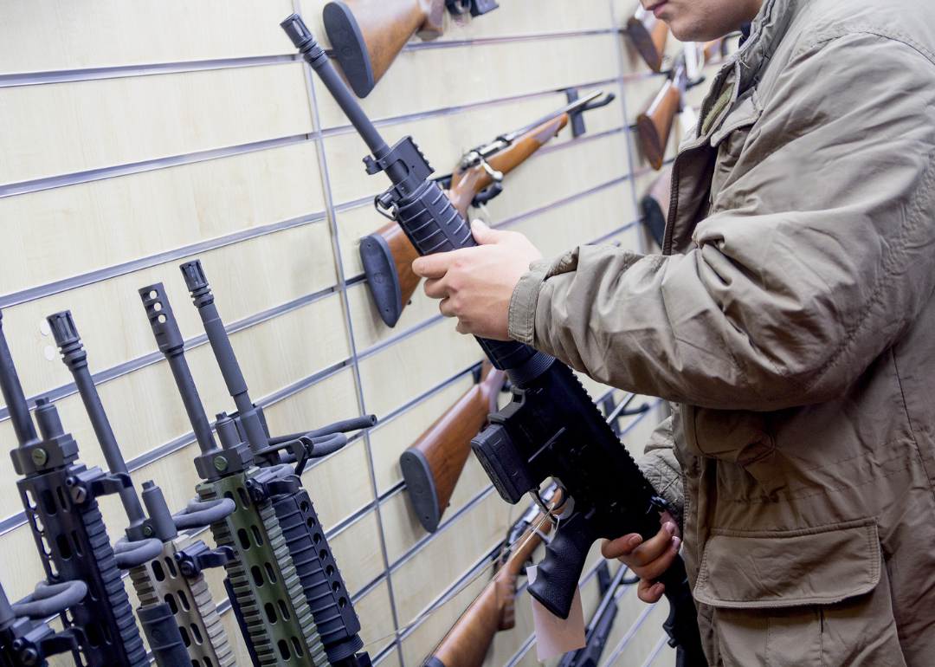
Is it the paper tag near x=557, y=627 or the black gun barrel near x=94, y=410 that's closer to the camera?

black gun barrel

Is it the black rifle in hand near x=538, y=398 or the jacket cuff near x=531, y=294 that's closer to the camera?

jacket cuff

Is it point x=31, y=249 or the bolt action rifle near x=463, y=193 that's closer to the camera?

point x=31, y=249

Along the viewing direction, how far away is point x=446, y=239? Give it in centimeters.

130.8

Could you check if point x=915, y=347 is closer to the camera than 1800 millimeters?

yes

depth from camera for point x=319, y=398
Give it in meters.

1.502

